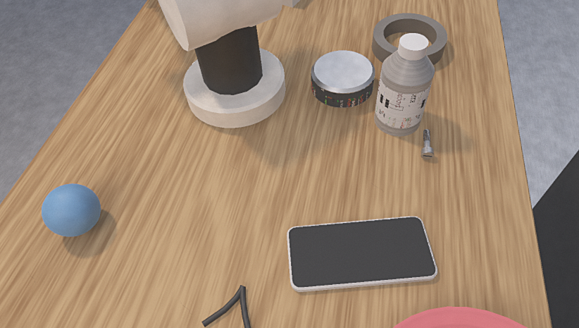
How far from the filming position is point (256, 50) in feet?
1.671

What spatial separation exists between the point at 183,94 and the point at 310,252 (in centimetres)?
30.5

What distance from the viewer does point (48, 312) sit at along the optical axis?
0.408 meters

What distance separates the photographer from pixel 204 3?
0.411 m

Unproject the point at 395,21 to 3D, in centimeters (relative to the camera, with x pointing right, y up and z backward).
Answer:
(16.1, 21.6, -63.0)

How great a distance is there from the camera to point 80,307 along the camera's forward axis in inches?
16.14

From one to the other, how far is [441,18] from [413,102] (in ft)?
0.882

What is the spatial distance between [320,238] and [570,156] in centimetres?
161.9

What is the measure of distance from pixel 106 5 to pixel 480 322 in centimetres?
272.1

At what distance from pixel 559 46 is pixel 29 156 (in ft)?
8.276

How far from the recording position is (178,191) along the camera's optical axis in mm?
488

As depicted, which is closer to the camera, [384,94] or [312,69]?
[384,94]

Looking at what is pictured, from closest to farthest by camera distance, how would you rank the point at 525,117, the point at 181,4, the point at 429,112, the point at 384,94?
the point at 181,4 → the point at 384,94 → the point at 429,112 → the point at 525,117

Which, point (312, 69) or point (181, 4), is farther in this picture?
point (312, 69)

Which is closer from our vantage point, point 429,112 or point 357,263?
point 357,263

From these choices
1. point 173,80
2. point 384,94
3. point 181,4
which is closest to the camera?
point 181,4

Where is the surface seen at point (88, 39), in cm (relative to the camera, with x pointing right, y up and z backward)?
(-111.7, 69.3, -230.0)

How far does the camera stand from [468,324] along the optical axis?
1.191 feet

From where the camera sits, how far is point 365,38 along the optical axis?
0.644m

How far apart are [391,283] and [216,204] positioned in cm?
20.8

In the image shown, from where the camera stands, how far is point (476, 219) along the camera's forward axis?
44.5 centimetres

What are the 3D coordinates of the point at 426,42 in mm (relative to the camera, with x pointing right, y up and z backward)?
(145, 129, -441)

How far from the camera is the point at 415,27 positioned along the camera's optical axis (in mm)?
637
